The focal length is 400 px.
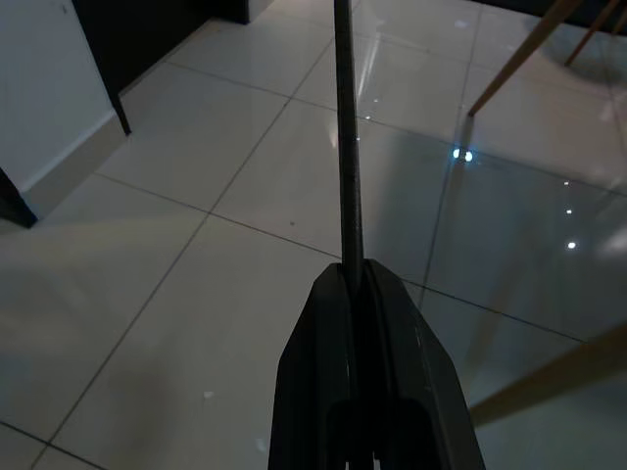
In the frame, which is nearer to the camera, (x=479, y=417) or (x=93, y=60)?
(x=479, y=417)

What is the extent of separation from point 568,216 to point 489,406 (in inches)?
25.61

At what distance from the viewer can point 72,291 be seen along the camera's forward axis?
0.78 m

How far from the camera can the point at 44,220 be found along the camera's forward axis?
2.831 feet

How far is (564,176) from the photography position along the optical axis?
42.51 inches

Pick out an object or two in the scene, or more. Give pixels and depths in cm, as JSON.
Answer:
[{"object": "thin dark rod", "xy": [345, 128], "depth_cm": 10.6}]

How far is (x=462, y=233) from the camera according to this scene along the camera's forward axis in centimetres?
93.0

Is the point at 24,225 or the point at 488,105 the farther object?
the point at 488,105

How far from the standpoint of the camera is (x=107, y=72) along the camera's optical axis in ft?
3.00

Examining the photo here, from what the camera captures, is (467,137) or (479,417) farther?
(467,137)

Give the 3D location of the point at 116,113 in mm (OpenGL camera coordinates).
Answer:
(-482, 286, -974)

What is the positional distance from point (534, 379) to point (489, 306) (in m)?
0.35

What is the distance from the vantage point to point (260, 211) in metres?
0.92

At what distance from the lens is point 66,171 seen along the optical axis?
2.929 feet

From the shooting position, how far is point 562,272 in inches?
34.97

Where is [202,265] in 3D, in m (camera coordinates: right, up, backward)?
(-0.230, -0.076, -0.828)

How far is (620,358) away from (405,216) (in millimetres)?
586

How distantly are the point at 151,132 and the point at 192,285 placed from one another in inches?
18.91
